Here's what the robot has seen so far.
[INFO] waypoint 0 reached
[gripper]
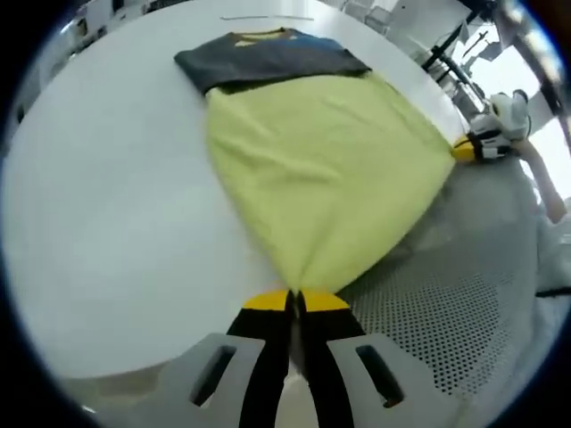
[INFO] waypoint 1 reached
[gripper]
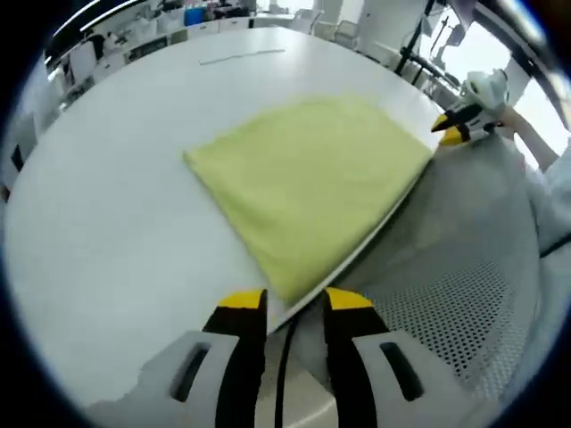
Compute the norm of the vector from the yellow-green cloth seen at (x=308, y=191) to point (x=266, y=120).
Just about 13.5 cm.

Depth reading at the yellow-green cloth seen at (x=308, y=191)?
Roughly 20.8 cm from the viewpoint.

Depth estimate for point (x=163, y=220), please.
Maybe 16.7 cm.

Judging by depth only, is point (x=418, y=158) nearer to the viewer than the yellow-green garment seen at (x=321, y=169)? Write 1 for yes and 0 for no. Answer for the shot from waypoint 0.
0

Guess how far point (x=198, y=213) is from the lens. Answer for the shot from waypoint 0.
Roughly 14.2 cm from the viewpoint.

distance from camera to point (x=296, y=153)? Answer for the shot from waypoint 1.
Point (x=296, y=153) sits about 23.3 cm away.

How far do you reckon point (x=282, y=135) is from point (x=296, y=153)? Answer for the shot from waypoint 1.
Best guess: 3.8 cm.

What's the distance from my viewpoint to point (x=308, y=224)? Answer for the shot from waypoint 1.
It's 18.9 cm away.

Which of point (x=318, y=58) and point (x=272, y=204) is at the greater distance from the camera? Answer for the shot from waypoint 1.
My answer is point (x=318, y=58).

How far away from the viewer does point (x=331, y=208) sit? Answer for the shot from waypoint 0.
15.0 cm.

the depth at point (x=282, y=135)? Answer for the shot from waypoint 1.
That's 24.6 cm.

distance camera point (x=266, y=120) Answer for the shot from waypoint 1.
Looks like 25.8 cm.

